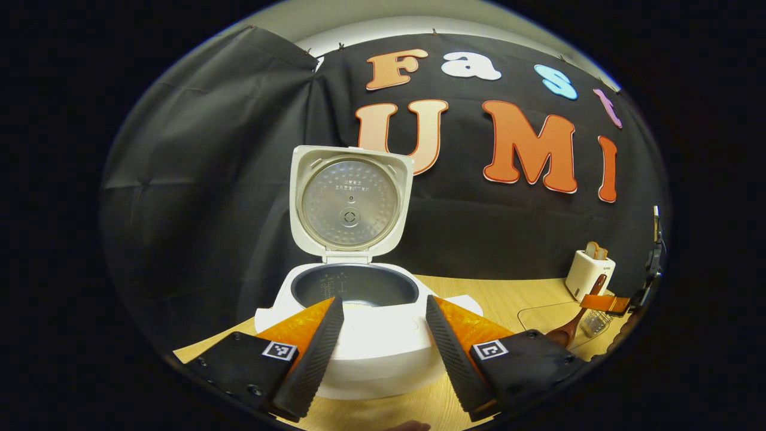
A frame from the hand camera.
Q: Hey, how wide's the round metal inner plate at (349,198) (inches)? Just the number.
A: 7.7
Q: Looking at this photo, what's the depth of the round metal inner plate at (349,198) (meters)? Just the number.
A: 0.364
